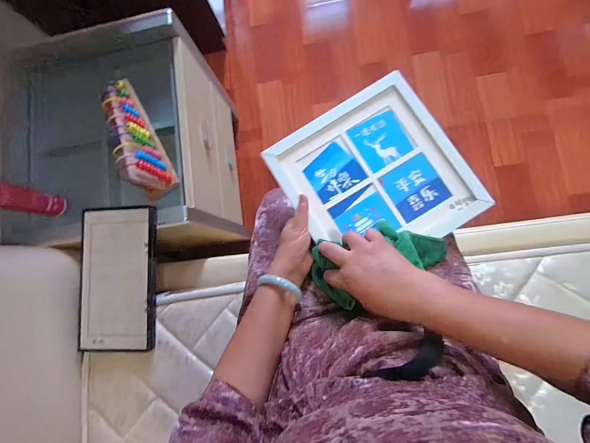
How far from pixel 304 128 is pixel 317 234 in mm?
192

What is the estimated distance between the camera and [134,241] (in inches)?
22.09

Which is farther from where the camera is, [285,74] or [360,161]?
[285,74]

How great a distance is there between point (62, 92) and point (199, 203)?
0.487 meters

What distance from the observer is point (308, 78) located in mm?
1143

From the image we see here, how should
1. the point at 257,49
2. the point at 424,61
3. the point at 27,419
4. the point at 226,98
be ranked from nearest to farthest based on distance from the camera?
the point at 27,419, the point at 226,98, the point at 424,61, the point at 257,49

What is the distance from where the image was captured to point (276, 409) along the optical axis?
32.1 cm

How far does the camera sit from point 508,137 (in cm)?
100.7

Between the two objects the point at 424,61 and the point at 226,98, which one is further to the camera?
the point at 424,61

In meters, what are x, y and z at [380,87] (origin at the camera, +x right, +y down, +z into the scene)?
(0.148, -0.233, 0.498)

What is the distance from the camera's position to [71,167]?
31.02 inches

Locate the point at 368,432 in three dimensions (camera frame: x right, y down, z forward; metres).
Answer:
(0.056, 0.159, 0.216)

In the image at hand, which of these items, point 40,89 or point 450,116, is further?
point 450,116

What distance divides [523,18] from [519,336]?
1.415 meters

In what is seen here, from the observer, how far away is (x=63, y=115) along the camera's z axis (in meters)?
0.771

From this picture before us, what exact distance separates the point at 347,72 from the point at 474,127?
511 millimetres

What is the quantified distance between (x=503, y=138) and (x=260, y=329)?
1.084 metres

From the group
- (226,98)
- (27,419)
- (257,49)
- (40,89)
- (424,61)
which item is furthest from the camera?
(257,49)

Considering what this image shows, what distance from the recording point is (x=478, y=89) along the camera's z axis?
42.29 inches

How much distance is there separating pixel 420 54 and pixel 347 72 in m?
0.277

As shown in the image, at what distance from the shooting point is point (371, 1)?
1163 millimetres

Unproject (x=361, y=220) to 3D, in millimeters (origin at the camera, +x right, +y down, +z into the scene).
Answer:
(112, -2, 481)

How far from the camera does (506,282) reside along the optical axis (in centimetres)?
52.5
